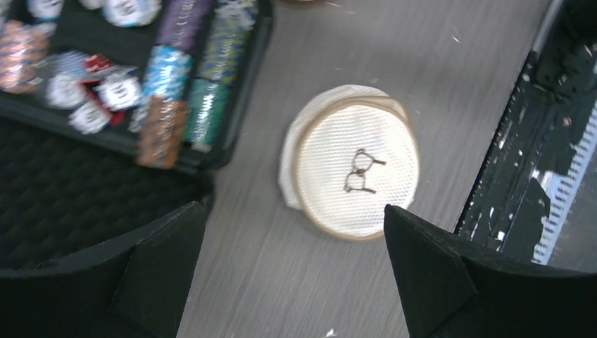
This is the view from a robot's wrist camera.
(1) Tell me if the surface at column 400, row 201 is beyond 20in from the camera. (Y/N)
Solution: N
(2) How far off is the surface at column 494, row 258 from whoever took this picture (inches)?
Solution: approximately 3.1in
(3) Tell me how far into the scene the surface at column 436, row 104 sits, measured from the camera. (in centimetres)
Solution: approximately 40.3cm
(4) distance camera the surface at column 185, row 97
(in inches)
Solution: approximately 13.2in
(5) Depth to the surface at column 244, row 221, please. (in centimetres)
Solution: approximately 39.4cm
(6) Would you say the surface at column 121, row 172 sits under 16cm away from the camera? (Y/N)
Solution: N
